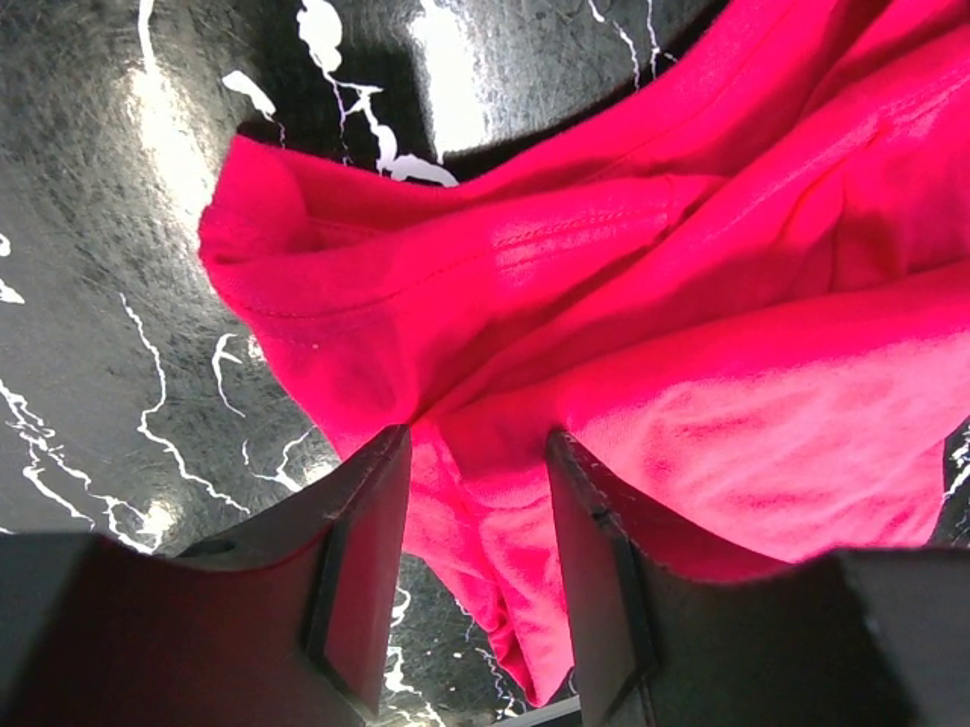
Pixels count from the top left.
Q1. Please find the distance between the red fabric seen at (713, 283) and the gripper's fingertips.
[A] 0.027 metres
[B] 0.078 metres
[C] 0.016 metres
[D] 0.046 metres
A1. B

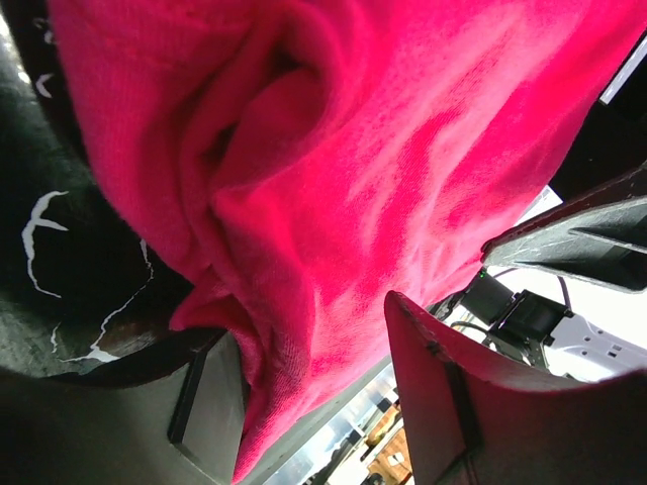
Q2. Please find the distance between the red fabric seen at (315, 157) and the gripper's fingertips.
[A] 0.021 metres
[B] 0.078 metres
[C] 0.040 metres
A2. B

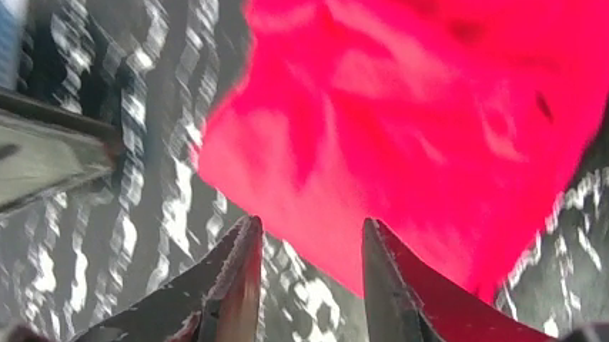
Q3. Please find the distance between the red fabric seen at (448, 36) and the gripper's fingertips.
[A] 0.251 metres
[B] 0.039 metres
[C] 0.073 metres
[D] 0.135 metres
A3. D

